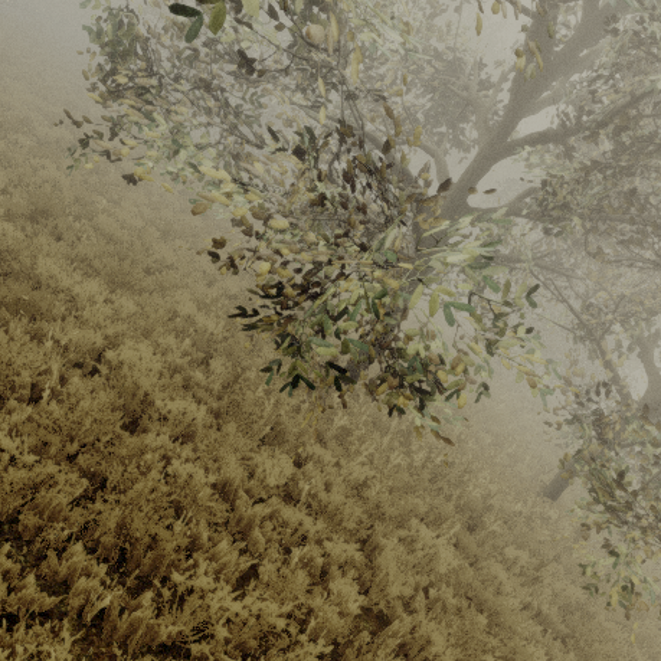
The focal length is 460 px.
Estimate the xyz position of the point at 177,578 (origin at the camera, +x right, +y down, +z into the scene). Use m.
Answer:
(-1.22, 1.99, 3.53)

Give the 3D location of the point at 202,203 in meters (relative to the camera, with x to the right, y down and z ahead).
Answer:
(-1.29, -1.25, 4.85)

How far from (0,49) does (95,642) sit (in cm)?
2583

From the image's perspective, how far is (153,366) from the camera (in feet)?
19.4

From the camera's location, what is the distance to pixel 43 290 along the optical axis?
680 cm

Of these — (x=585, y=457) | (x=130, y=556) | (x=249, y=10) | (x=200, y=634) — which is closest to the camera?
(x=249, y=10)

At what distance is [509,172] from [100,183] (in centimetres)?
3132

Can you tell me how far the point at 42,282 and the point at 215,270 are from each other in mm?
4828

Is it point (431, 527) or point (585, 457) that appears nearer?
point (431, 527)

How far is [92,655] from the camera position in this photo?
323cm

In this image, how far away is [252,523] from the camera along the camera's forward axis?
505cm

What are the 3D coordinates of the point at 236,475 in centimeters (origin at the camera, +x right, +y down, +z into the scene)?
(-111, 175, 535)

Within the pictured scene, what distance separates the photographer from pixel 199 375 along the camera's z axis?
23.0ft

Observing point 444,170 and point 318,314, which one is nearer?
point 318,314

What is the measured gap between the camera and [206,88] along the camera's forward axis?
8075 millimetres

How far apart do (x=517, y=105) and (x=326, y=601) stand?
8.31 meters

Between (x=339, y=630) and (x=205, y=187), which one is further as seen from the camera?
(x=205, y=187)

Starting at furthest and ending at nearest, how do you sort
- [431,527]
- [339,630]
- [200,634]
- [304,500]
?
[431,527], [304,500], [339,630], [200,634]

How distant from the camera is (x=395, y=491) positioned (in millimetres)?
6994

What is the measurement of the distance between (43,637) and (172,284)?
22.0 feet

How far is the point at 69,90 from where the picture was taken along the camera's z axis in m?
21.1

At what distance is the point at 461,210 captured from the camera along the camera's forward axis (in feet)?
29.3
